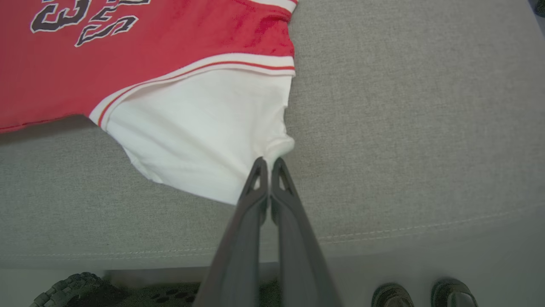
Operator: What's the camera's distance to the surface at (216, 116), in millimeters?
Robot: approximately 138 mm
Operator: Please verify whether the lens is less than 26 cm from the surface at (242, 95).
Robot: yes
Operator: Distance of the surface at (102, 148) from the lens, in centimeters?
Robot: approximately 19.2 cm
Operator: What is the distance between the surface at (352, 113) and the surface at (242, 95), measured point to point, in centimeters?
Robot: approximately 9.7 cm
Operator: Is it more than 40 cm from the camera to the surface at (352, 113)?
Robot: no
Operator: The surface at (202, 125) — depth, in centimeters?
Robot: approximately 13.5 cm
